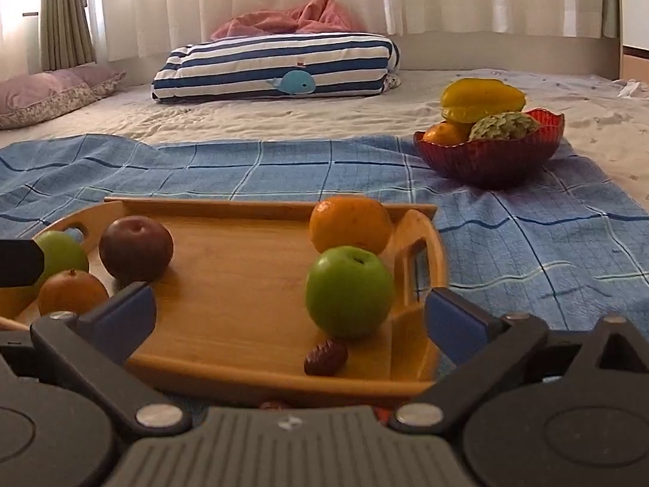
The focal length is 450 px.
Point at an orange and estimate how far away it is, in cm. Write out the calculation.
Pixel: (341, 221)
Edges: (309, 223), (392, 225)
Size in pixels = √((392 − 309)² + (225 − 223)²) = 83 px
Physical size ≈ 6.7 cm
Depth = focal length × physical size / size in pixels = 450 × 6.7 / 83 = 36.3 cm
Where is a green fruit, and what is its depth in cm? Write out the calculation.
Pixel: (348, 294)
Edges: (349, 246), (349, 339)
Size in pixels = 339 − 246 = 93 px
Physical size ≈ 6.0 cm
Depth = focal length × physical size / size in pixels = 450 × 6.0 / 93 = 29.0 cm
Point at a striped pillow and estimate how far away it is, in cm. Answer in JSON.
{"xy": [271, 64], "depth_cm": 119.4}
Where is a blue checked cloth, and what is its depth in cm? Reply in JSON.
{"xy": [564, 248], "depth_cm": 35.7}
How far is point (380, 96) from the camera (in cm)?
115.5
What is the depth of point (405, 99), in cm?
112.3
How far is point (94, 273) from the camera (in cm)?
38.1
